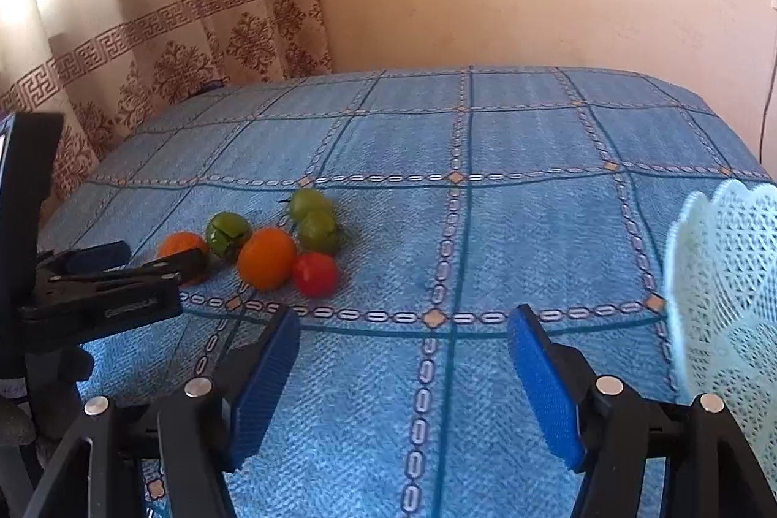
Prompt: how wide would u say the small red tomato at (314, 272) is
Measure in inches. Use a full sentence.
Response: To grasp the small red tomato at (314, 272), the gripper must open about 1.1 inches.

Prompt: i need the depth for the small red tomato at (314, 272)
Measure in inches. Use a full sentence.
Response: The small red tomato at (314, 272) sits 8.3 inches from the camera.

